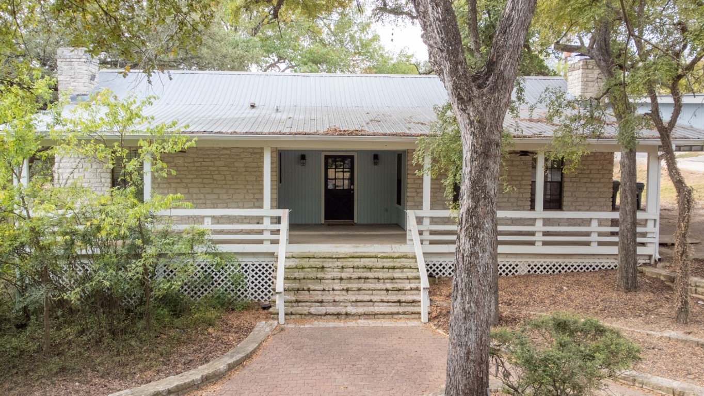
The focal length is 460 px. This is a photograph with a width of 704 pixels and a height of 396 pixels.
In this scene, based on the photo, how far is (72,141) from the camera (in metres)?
5.90

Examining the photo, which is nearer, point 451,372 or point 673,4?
point 451,372

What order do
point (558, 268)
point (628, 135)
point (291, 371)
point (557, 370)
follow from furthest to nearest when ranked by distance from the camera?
point (558, 268), point (628, 135), point (291, 371), point (557, 370)

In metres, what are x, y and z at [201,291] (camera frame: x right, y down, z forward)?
(-2.76, 1.71, 8.49)

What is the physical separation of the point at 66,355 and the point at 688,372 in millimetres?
7597

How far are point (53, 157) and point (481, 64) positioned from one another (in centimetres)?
969

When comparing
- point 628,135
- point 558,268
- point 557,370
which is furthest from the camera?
point 558,268

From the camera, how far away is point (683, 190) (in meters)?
6.77

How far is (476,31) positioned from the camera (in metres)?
7.10

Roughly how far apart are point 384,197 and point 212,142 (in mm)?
5254

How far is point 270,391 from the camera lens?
5152 mm

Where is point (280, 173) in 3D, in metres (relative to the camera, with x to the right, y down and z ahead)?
(-1.90, -0.65, 12.24)

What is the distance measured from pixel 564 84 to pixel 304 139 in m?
8.53

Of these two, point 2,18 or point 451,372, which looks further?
point 2,18

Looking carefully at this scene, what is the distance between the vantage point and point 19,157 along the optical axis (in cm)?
579

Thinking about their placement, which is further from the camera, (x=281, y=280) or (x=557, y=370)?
(x=281, y=280)

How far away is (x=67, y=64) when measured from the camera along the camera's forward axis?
37.8 ft

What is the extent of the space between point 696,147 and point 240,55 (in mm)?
17523

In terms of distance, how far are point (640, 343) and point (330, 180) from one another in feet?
26.3

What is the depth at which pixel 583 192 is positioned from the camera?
35.9 ft

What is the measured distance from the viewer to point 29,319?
7.01 m

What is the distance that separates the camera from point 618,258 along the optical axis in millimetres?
8398

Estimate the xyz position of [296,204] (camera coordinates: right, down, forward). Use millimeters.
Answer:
(-1478, 186, 12344)
